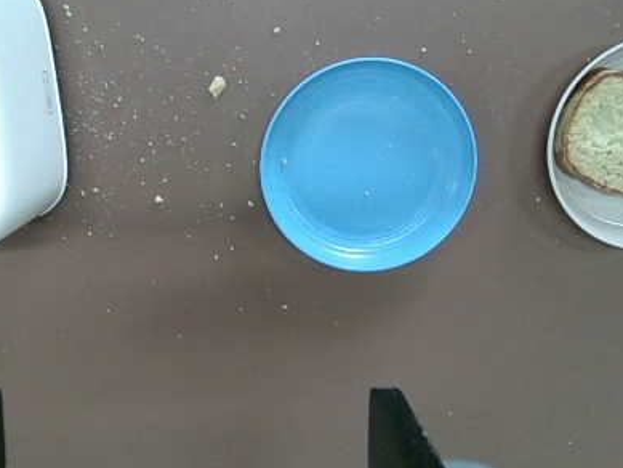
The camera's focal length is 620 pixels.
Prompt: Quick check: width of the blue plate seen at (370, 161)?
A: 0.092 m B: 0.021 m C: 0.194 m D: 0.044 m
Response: C: 0.194 m

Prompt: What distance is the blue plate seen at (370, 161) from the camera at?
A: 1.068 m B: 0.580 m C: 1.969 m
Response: B: 0.580 m

